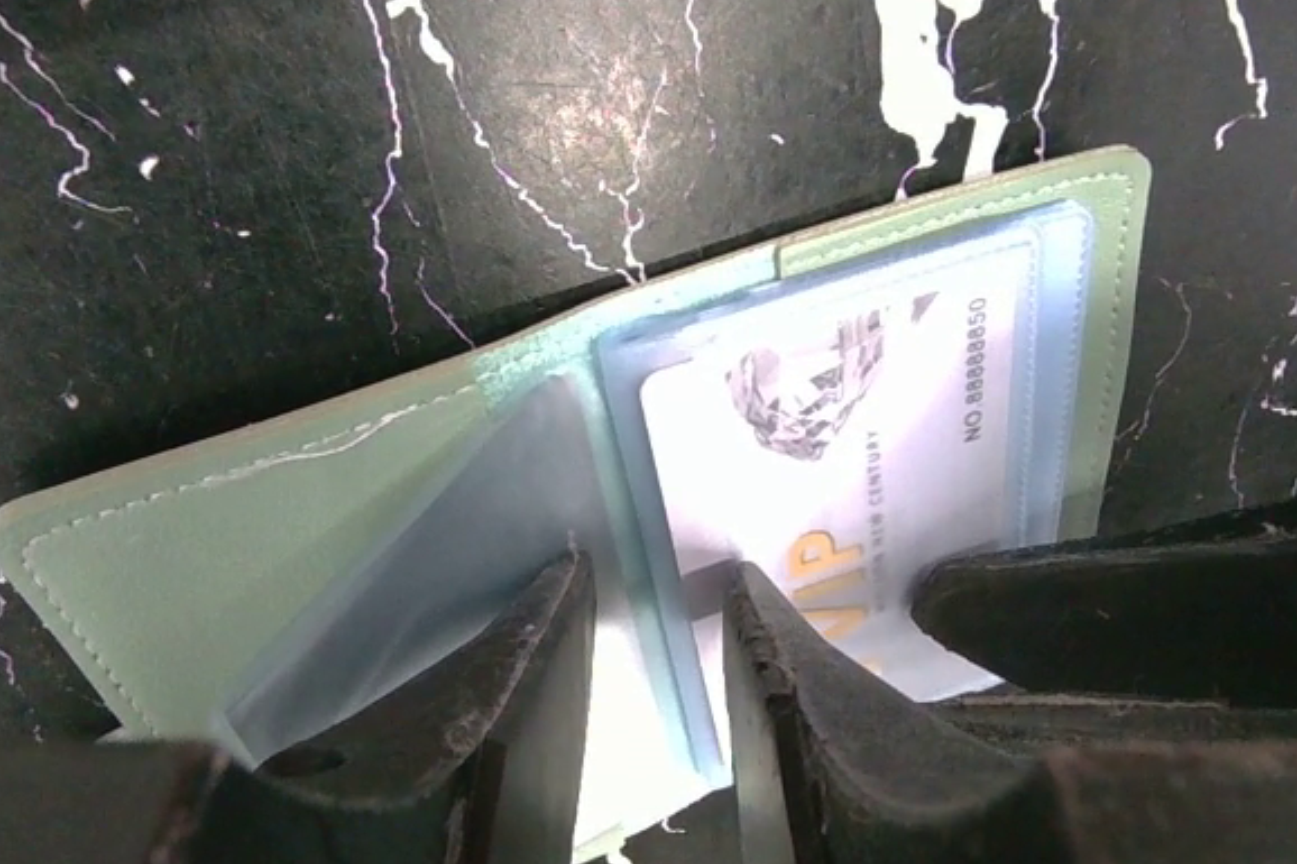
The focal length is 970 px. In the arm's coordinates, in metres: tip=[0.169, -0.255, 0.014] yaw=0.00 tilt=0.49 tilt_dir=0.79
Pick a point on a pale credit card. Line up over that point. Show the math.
Pale credit card: pixel (831, 418)
Where the gripper would land: (646, 571)
Gap right in the picture ~ 0.028 m
Gap up in the picture ~ 0.023 m
Picture right, in the arm's axes = (cos(yaw), sin(yaw)) = (cos(0.00), sin(0.00)) = (1.000, 0.000)
Picture up, in the arm's axes = (-sin(yaw), cos(yaw)) = (0.000, 1.000)
Move = gap right * picture right + gap up * picture up = 0.028 * (1.000, 0.000) + 0.023 * (0.000, 1.000) = (0.028, 0.023) m
New position = tip + move = (0.169, -0.255) + (0.028, 0.023) = (0.197, -0.232) m
Length of the move = sqrt(0.028**2 + 0.023**2) = 0.036 m
Lined up already (within 0.02 m)? 0.036 >= 0.02, so no
